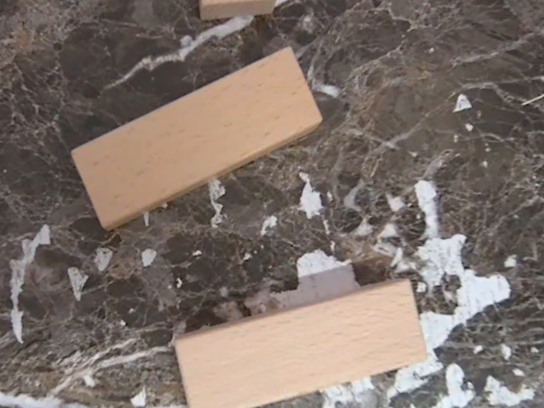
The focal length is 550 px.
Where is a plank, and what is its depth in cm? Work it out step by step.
Position in the image: (250, 113)
Endpoints: (88, 191), (307, 86)
Apparent size = √((307 - 88)² + (191 - 86)²) = 243 px
Physical size ≈ 8.9 cm
Distance from the camera = focal length · physical size / apparent size = 550 · 8.9 / 243 = 20.1 cm
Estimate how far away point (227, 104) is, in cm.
20.4
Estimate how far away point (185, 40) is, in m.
0.219
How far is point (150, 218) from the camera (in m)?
0.215
